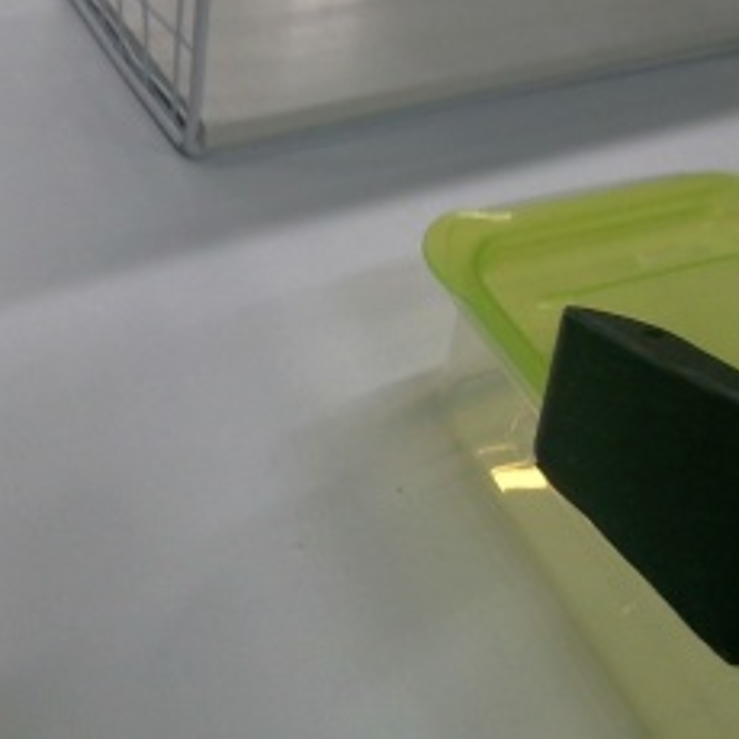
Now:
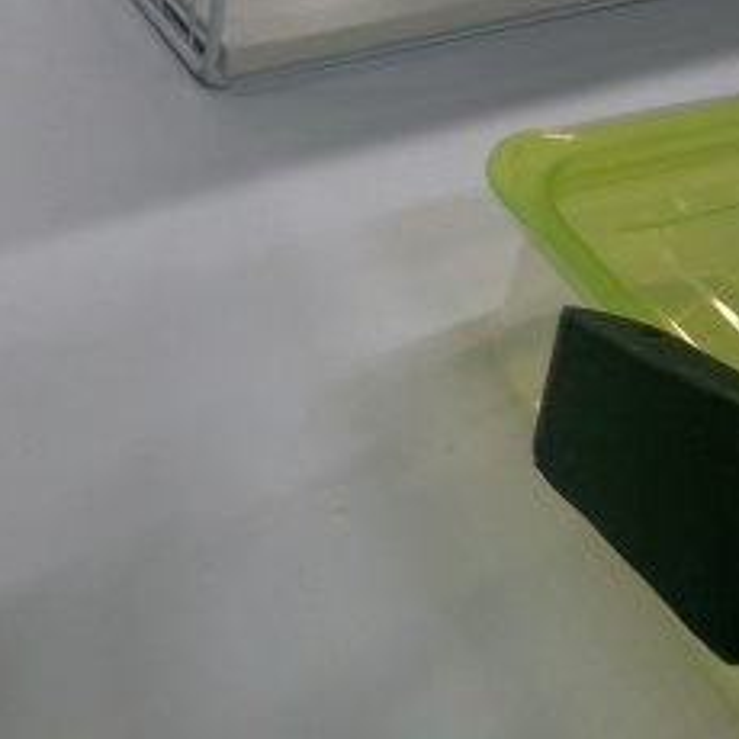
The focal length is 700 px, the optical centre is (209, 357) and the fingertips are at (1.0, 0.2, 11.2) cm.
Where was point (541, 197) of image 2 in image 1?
[469, 270]
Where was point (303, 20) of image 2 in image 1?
[275, 98]
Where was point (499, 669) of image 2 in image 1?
[447, 697]
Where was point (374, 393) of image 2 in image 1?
[330, 439]
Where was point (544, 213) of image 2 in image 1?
[471, 284]
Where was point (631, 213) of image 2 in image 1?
[550, 283]
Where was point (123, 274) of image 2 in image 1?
[103, 328]
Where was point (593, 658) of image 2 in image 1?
[532, 691]
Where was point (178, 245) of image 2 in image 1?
[154, 303]
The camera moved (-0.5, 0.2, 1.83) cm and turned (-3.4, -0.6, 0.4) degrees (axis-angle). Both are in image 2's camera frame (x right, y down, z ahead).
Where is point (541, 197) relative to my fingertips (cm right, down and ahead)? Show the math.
In image 1: (469, 270)
Lens distortion: small
With the camera's turn undone = (469, 270) rotated by (3.4, 0.6, -0.4) degrees = (479, 225)
Disparity in x = 479 - 541 = -62 px
Pixels from centre = 479 - 209 = 270 px
Depth = (focal length * move right - pixels from centre * move ahead) / disparity = (700 * (-0.5) - 270 * 1.83) / (-62) = (-350 - 494.1) / (-62) = -844.1 / (-62) = 13.6 cm
Right of the camera = (x - centre x) * depth / focal length = (541 - 209) * 13.6 / 700 = 6.5 cm
Down from the camera = (y - centre y) * depth / focal length = (197 - 357) * 13.6 / 700 = -3.1 cm
Offset = (right, down, depth) - fingertips = (6.5, -3.1, 13.6) - (1.0, 0.2, 11.2) = (5.5, -3.3, 2.4) cm
Between the fingers? no
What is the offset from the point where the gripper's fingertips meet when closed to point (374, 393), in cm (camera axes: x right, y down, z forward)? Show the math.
In image 1: (330, 439)
Lens distortion: small
With the camera's turn undone = (330, 439) rotated by (3.4, 0.6, -0.4) degrees = (337, 396)
Disparity in x = 337 - 374 = -37 px
Pixels from centre = 337 - 209 = 128 px
Depth = (focal length * move right - pixels from centre * move ahead) / disparity = (700 * (-0.5) - 128 * 1.83) / (-37) = (-350 - 234.24) / (-37) = -584.24 / (-37) = 15.8 cm
Right of the camera = (x - centre x) * depth / focal length = (374 - 209) * 15.8 / 700 = 3.7 cm
Down from the camera = (y - centre y) * depth / focal length = (393 - 357) * 15.8 / 700 = 0.8 cm
Offset = (right, down, depth) - fingertips = (3.7, 0.8, 15.8) - (1.0, 0.2, 11.2) = (2.7, 0.6, 4.6) cm
Between the fingers? no
